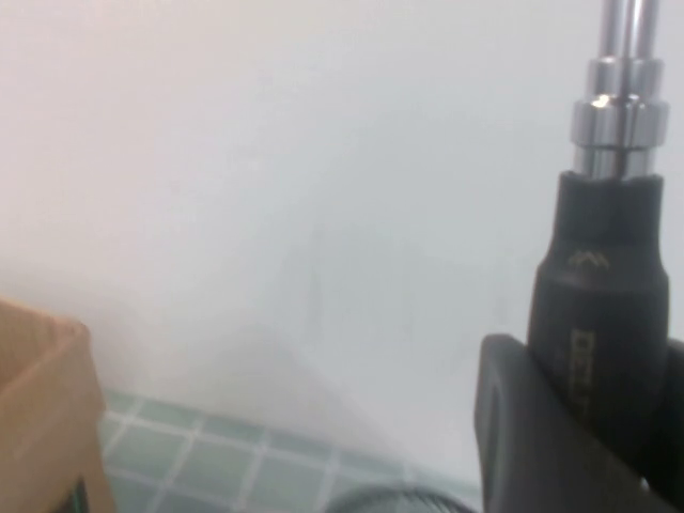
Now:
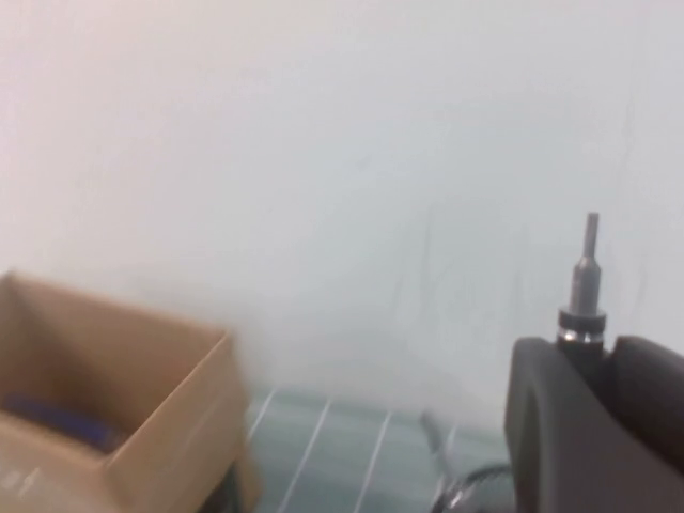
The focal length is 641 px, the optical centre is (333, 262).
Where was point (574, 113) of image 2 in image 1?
[500, 97]
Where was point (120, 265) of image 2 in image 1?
out of view
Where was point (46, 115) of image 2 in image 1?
out of view
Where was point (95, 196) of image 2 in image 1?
out of view
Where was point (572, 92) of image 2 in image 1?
[500, 74]
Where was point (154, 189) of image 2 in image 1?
[30, 142]
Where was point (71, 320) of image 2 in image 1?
out of view
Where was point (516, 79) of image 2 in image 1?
[444, 54]
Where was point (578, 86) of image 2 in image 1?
[507, 67]
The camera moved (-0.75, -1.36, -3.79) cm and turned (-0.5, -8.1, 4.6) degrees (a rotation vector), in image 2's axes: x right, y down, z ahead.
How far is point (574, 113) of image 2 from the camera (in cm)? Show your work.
Same point in image 1: (500, 97)
Lens distortion: small
Corrected for the turn = (500, 97) rotated by (0.5, 8.1, -4.6) degrees = (587, 66)
Shift in y = 66 − 113 = -47 px
Pixels from centre = 66 − 262 = -196 px
Depth = (focal length × move down − pixels from centre × move ahead) ÷ shift = (641 × (-1.36) − (-196) × (-3.79)) ÷ (-47) = (-871.76 − 742.84) ÷ (-47) = -1614.6 ÷ (-47) = 34.4 cm
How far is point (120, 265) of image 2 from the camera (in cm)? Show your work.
Same point in image 1: out of view, so can't triangulate
Depth ≈ 54.5 cm
